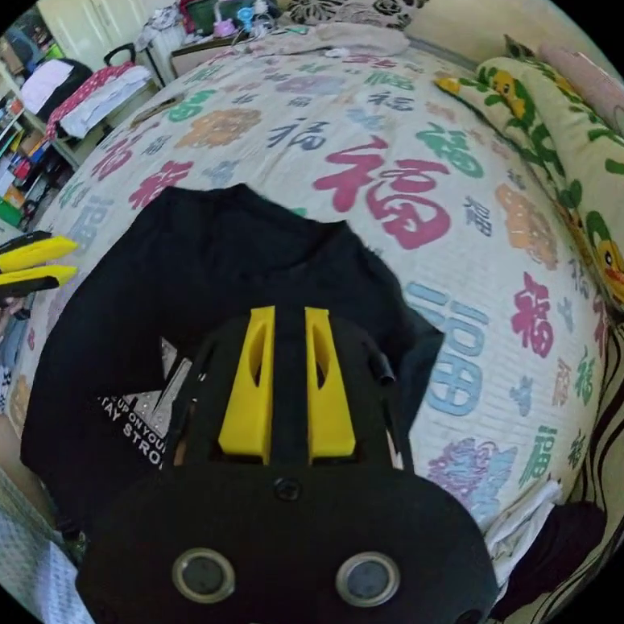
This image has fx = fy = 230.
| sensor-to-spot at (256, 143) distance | 31.5 cm |
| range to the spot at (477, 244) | 26.9 cm |
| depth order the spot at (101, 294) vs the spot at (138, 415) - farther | The spot at (101, 294) |
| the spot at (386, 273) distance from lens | 24.7 cm |
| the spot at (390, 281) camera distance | 24.5 cm |
